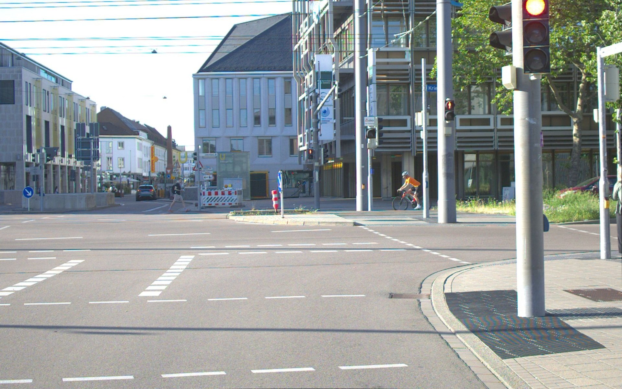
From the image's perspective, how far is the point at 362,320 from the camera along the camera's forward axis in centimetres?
1143

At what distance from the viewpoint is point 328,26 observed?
244 ft

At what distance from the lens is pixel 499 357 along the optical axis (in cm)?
903

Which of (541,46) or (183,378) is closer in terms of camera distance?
(183,378)

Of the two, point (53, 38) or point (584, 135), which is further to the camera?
point (584, 135)

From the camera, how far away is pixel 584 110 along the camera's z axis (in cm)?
6663

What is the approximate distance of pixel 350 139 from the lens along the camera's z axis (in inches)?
2637

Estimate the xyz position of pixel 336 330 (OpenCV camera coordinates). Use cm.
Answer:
(27, 134, 1074)

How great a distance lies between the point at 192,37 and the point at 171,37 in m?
0.65

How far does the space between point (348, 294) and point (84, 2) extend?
22.3 m

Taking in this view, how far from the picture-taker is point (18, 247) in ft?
75.1

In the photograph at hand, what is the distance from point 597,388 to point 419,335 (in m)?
2.90

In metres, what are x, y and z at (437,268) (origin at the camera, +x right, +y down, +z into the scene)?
(2.04, 1.22, 17.63)

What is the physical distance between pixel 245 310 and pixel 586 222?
1830 centimetres

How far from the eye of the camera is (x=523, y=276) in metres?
15.8

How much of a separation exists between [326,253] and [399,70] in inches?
1829

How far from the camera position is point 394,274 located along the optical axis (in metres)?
16.4

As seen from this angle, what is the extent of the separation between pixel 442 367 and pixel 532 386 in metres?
0.96

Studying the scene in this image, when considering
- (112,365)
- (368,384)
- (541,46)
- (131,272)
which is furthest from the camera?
(541,46)

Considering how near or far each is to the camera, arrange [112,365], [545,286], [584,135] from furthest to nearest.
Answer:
[584,135] > [545,286] > [112,365]

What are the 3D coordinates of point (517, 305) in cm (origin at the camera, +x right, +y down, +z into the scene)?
(240, 131, 1272)

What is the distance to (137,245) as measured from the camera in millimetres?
23015
